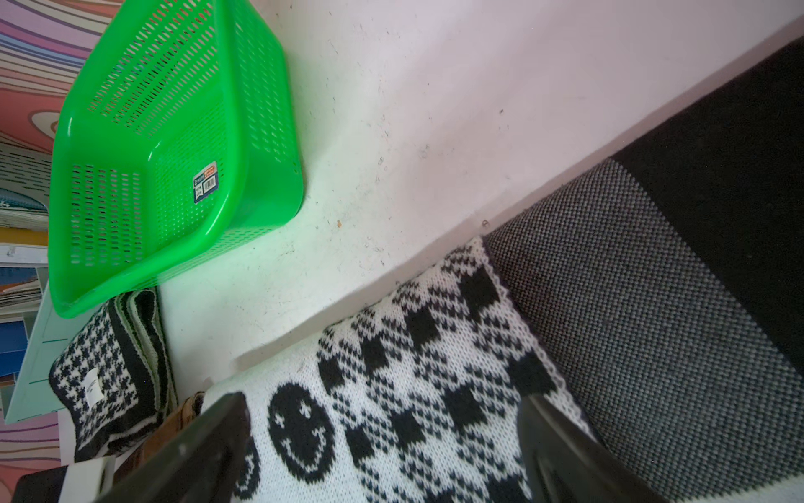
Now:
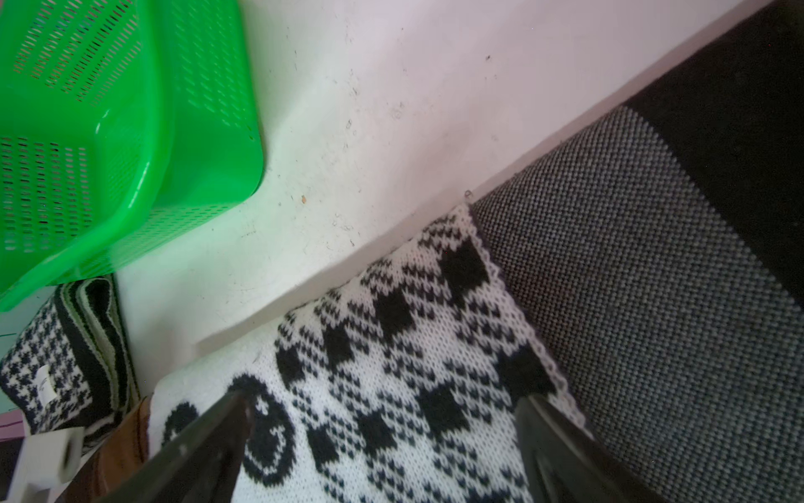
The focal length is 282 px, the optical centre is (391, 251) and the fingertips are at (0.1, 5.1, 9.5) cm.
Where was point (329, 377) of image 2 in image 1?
[366, 382]
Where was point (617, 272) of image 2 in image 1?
[610, 292]
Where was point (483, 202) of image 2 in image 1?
[497, 232]
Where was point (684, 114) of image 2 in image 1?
[659, 168]
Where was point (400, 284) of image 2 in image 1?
[427, 303]
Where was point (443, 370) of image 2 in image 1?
[464, 373]
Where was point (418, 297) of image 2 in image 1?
[442, 313]
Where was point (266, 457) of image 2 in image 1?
[308, 456]
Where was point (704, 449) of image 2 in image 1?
[686, 440]
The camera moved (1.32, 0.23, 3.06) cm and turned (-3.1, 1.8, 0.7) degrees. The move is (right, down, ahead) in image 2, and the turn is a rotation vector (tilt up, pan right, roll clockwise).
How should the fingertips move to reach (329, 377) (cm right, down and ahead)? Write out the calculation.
In image 1: (366, 382)
Lens distortion: small
Without the rotation = (366, 382) rotated by (3.1, -1.8, -0.7) degrees = (359, 365)
Shift in x = 359 - 329 = 30 px
Pixels from centre = 359 - 391 = -32 px
Depth = (focal length · move right - pixels from centre · move ahead) / shift = (282 · 1.32 - (-32) · 3.06) / 30 = (372.24 - (-97.92)) / 30 = 470.16 / 30 = 15.7 cm
Right of the camera ≈ -3.5 cm
Down from the camera ≈ 6.6 cm
From the fingertips = (right, down, depth) - fingertips = (-3.5, 6.6, 15.7) - (0.1, 5.1, 9.5) = (-3.6, 1.5, 6.2) cm
Between the fingers? no
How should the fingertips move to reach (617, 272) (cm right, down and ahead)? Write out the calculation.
In image 1: (610, 292)
Lens distortion: small
Without the rotation = (610, 292) rotated by (3.1, -1.8, -0.7) degrees = (595, 273)
Shift in x = 595 - 617 = -22 px
Pixels from centre = 595 - 391 = 204 px
Depth = (focal length · move right - pixels from centre · move ahead) / shift = (282 · 1.32 - 204 · 3.06) / (-22) = (372.24 - 624.24) / (-22) = -252 / (-22) = 11.5 cm
Right of the camera = (x - centre x) · depth / focal length = (617 - 391) · 11.5 / 282 = 9.2 cm
Down from the camera = (y - centre y) · depth / focal length = (272 - 251) · 11.5 / 282 = 0.9 cm
From the fingertips = (right, down, depth) - fingertips = (9.2, 0.9, 11.5) - (0.1, 5.1, 9.5) = (9.1, -4.2, 2.0) cm
Between the fingers? no
